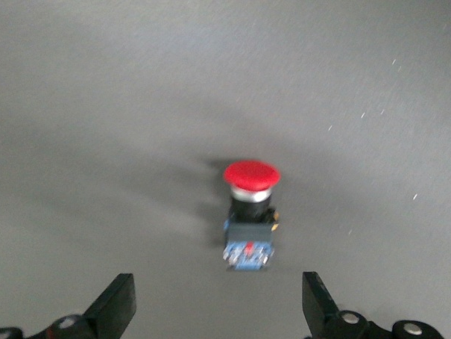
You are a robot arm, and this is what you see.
Give the end-effector-frame move to the red-capped button near [250, 209], all three parts.
A: 0.020 m to the right / 0.039 m down / 0.047 m forward
B: 0.020 m to the right / 0.039 m up / 0.047 m forward
Answer:
B
